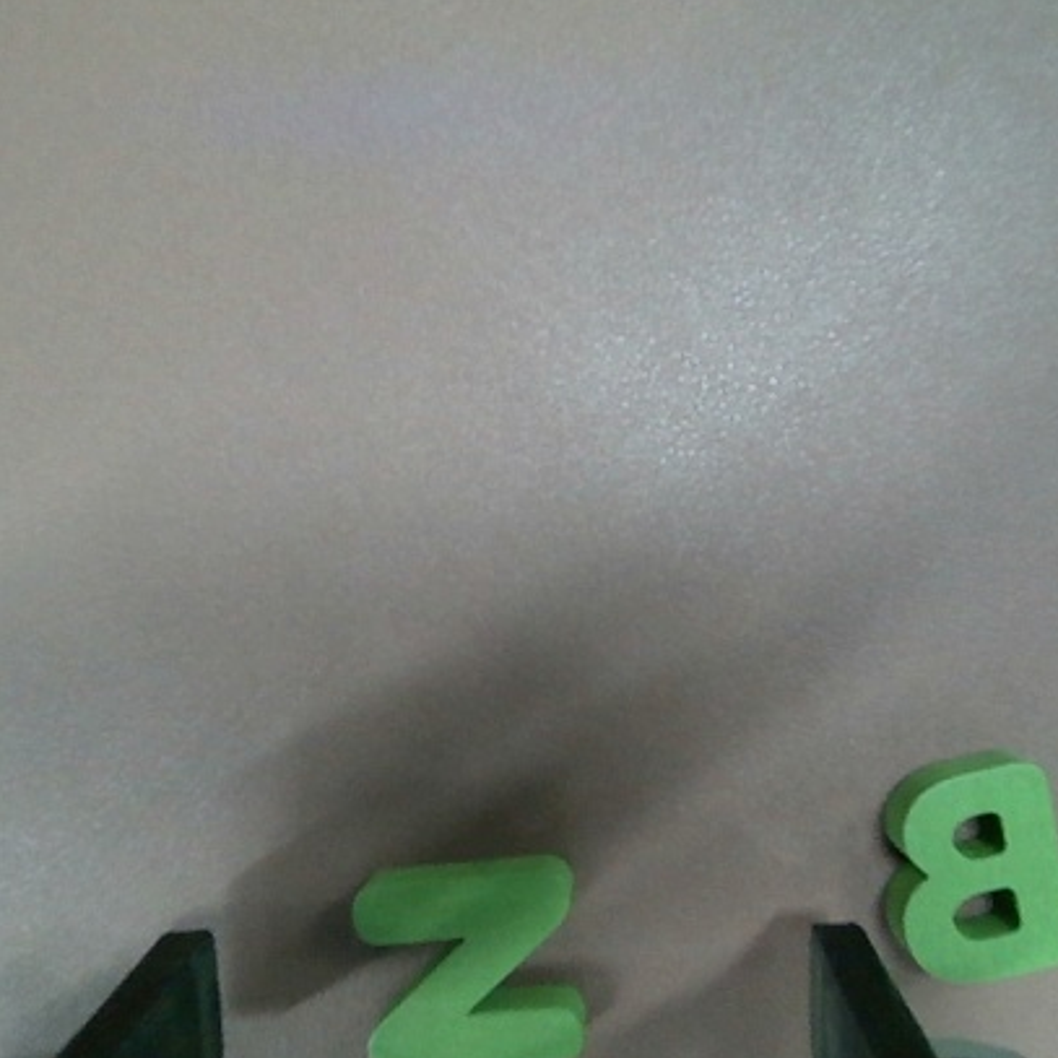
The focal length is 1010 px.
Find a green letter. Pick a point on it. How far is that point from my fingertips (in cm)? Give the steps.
Where the fingertips would meet: pixel (516, 942), depth ≈ 16.4 cm
Green letter: pixel (978, 903), depth ≈ 15.2 cm
Forward = object depth - fingertip depth = 15.2 - 16.4 = -1.2 cm
Right of the fingertips ≈ 7.1 cm
Down from the fingertips ≈ -1.0 cm
Straight-line distance = sqrt(forward^2 + right^2 + down^2) = sqrt((-1.2)^2 + 7.1^2 + (-1.0)^2) = 7.3 cm
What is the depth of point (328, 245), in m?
0.146
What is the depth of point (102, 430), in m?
0.147
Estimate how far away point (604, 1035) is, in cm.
15.3
